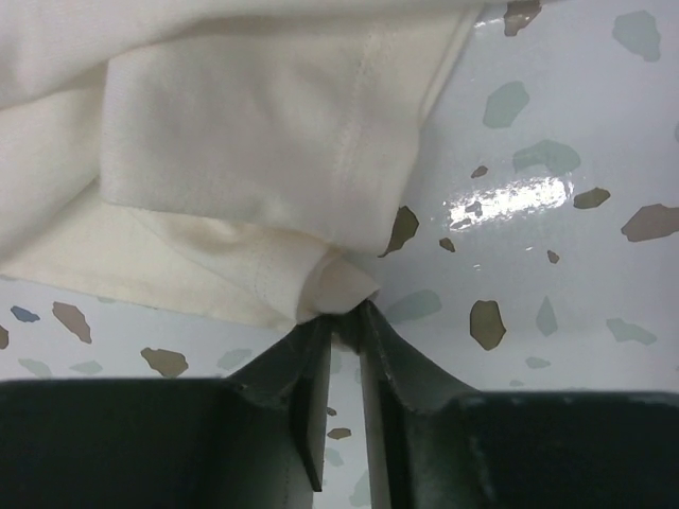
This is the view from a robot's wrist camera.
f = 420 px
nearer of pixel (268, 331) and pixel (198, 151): Pixel (198, 151)
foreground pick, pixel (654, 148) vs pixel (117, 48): Pixel (117, 48)
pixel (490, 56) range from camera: 11.6 cm
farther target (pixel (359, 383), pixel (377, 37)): Pixel (359, 383)
